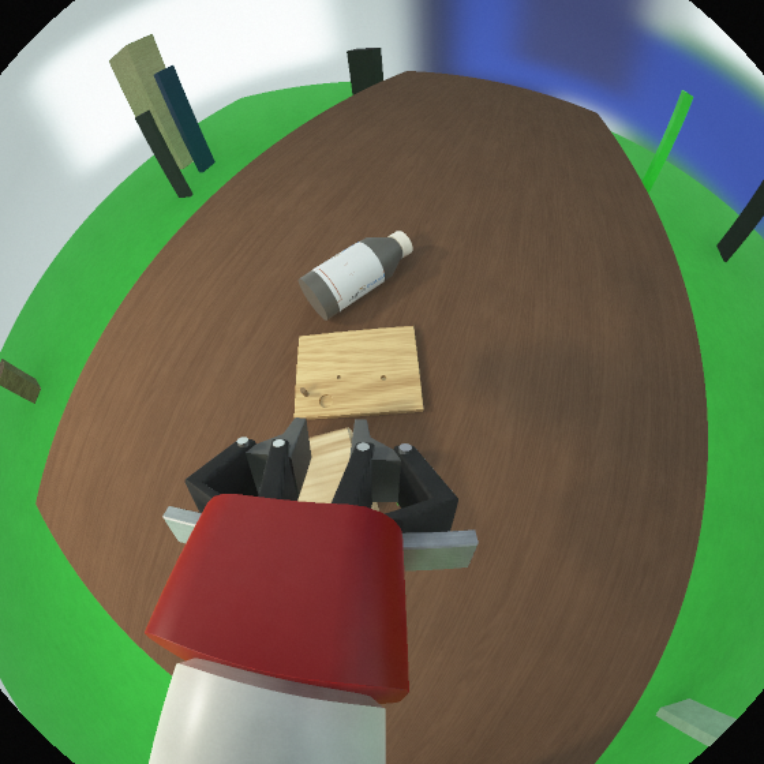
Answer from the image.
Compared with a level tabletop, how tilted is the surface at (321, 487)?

About 0°.

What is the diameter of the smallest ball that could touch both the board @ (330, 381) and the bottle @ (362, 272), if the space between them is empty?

About 0.014 meters.

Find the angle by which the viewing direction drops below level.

About 67°.

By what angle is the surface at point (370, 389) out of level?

About 0°.

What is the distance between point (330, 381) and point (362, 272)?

About 0.110 meters.

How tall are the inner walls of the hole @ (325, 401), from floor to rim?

About 0.003 meters.

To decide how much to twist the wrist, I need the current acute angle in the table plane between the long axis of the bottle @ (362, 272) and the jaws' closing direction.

About 40°.

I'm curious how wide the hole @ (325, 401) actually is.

About 0.013 meters.

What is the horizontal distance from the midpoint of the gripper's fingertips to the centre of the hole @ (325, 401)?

About 0.071 meters.

